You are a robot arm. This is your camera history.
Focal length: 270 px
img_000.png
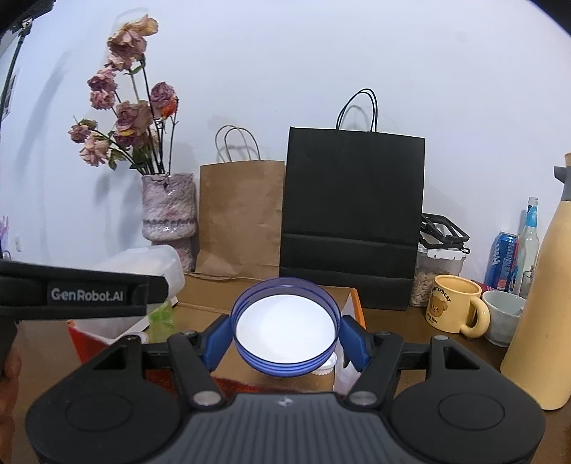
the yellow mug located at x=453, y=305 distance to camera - 377 mm
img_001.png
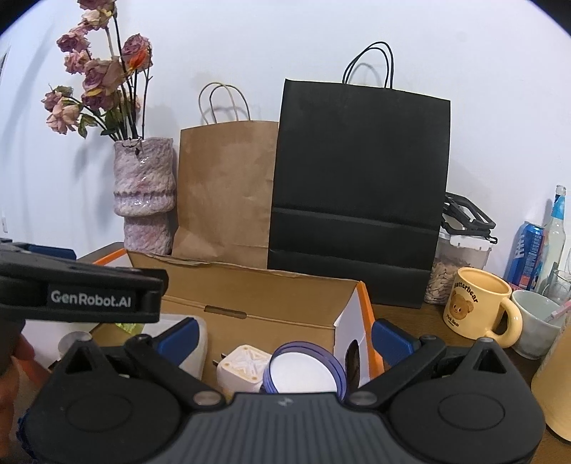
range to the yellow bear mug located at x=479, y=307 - 286 mm
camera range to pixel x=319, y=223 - 384 mm
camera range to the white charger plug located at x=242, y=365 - 209 mm
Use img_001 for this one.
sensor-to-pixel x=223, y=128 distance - 425 mm
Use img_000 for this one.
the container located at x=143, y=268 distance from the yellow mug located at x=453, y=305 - 441 mm
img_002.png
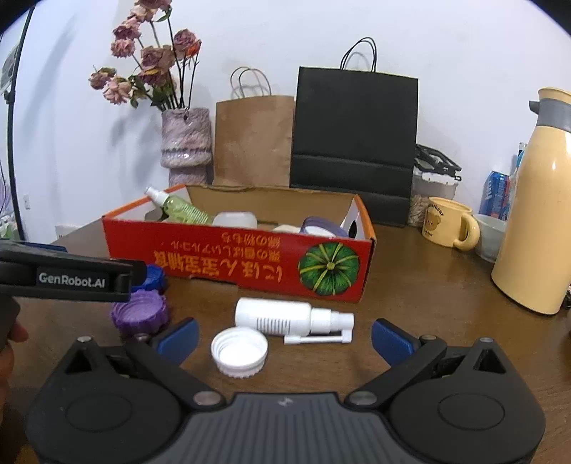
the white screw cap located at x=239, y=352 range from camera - 180 mm
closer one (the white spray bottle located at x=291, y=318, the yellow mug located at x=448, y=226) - The white spray bottle
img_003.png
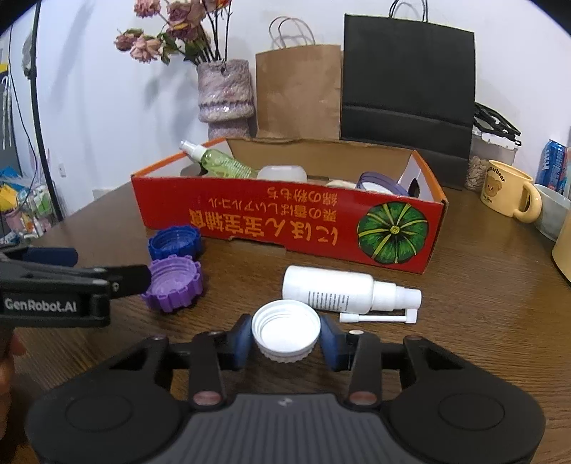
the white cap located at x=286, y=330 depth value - 144 mm
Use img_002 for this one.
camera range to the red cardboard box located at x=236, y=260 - 272 mm
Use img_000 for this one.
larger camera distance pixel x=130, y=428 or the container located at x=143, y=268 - The container located at x=143, y=268
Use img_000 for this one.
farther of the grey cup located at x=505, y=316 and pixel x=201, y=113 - Pixel x=201, y=113
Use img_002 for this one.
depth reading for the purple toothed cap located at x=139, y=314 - 199 mm
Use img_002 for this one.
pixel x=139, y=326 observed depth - 192 mm
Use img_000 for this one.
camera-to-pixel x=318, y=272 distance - 497 mm
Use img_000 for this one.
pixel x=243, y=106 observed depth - 549 mm
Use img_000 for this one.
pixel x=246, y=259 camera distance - 560 mm
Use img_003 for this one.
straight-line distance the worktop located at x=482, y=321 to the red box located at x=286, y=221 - 192 mm
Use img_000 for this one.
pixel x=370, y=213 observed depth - 453 mm
